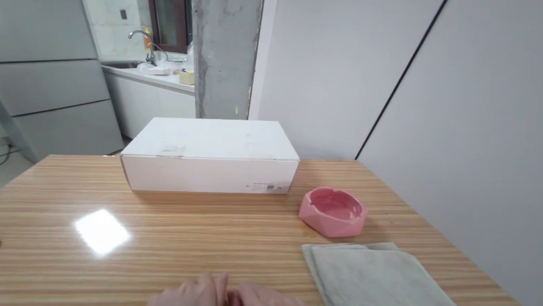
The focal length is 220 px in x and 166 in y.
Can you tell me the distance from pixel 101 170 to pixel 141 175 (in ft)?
0.508

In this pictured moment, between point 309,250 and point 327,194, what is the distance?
14.0 centimetres

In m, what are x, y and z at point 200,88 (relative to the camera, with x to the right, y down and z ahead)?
(-0.273, -0.330, 0.784)

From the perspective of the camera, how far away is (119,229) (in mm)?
356

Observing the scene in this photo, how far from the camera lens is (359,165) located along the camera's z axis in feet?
2.222

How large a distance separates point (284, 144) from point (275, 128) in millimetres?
96

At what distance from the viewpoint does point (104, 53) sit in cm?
191.1

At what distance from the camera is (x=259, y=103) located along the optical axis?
762mm

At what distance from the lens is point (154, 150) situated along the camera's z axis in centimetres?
40.1

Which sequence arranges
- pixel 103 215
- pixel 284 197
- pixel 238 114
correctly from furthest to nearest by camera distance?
pixel 238 114 > pixel 284 197 > pixel 103 215

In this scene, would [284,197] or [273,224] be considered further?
[284,197]

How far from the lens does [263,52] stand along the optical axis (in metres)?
0.645

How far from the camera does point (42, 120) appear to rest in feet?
3.416

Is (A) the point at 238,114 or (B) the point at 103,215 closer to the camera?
(B) the point at 103,215

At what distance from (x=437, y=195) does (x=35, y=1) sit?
185.6 centimetres

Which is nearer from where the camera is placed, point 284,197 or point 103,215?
point 103,215

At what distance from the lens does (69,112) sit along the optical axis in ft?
3.695

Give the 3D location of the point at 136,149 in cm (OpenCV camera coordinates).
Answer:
(-26.6, -0.7, 39.4)

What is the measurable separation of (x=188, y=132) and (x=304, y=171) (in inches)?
13.02

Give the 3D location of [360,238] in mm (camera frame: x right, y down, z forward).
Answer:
(149, 195, 447)

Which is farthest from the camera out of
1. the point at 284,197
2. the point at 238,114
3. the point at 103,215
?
the point at 238,114

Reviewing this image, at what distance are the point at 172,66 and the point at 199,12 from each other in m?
0.689

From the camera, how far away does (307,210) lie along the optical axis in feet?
1.418
